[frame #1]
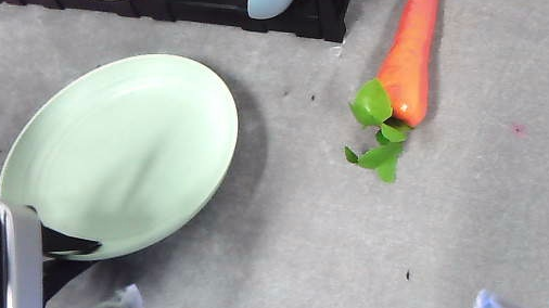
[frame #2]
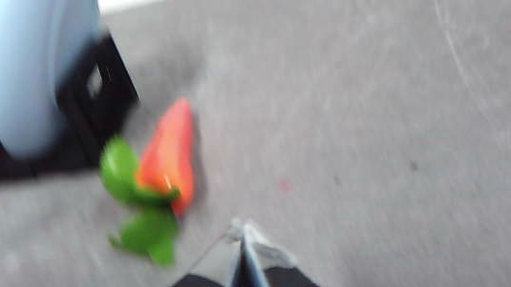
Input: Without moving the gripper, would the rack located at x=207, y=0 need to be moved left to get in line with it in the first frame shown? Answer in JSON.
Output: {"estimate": false}
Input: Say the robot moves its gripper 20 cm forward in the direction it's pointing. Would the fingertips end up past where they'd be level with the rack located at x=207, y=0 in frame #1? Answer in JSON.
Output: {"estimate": false}
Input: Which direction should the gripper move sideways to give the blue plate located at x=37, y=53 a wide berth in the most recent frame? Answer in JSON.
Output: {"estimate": "right"}
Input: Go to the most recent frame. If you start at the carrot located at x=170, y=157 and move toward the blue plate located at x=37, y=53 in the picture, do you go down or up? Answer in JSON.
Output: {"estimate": "up"}
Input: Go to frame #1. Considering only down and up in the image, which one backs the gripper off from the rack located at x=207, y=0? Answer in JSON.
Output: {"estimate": "down"}
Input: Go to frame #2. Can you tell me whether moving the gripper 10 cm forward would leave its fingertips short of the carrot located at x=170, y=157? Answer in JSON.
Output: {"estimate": true}
